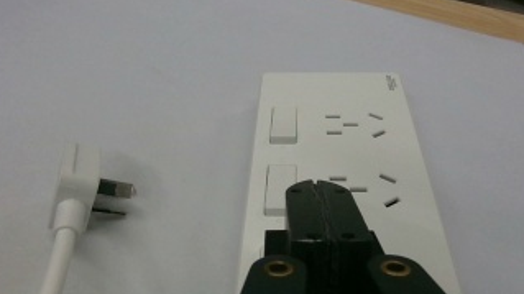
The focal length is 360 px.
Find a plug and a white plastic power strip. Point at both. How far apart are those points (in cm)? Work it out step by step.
Plug: pixel (82, 184), depth ≈ 15.8 cm
White plastic power strip: pixel (335, 135), depth ≈ 18.5 cm
Gap in the image plane ≈ 11.9 cm
Depth gap = 18.5 - 15.8 = 2.7 cm
Total distance = √(gap in the image plane² + depth gap²) = √(11.9² + 2.7²) = 12.2 cm
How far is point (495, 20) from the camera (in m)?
0.338
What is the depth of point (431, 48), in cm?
27.6
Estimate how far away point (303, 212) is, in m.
0.089
